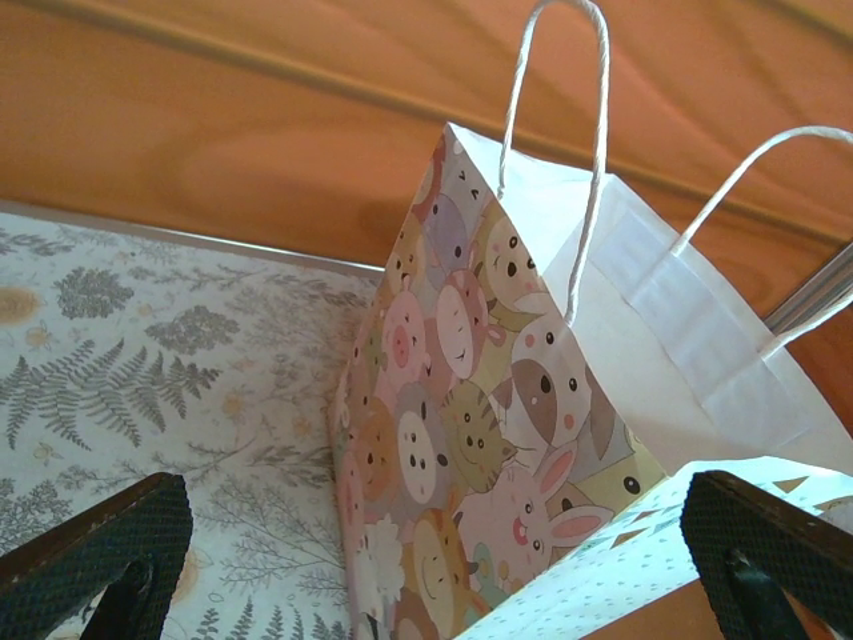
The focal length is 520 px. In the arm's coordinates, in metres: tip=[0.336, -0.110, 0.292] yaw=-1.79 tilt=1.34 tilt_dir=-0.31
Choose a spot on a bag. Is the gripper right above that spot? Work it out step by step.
Bag: pixel (501, 387)
Spot straight below the gripper: below the picture
Gap right in the picture ≈ 0.051 m
Gap up in the picture ≈ 0.090 m
Picture right, in the arm's axes = (cos(yaw), sin(yaw)) = (cos(-1.79), sin(-1.79)) = (-0.217, -0.976)
Picture up, in the arm's axes = (-sin(yaw), cos(yaw)) = (0.976, -0.217)
Move = gap right * picture right + gap up * picture up = 0.051 * (-0.217, -0.976) + 0.090 * (0.976, -0.217) = (0.077, -0.069) m
Goal = tip + move = (0.336, -0.110) + (0.077, -0.069) = (0.413, -0.179) m
Length of the move = sqrt(0.077^2 + (-0.069)^2) = 0.103 m
Lined up (within 0.02 m)? 0.103 >= 0.02, so no
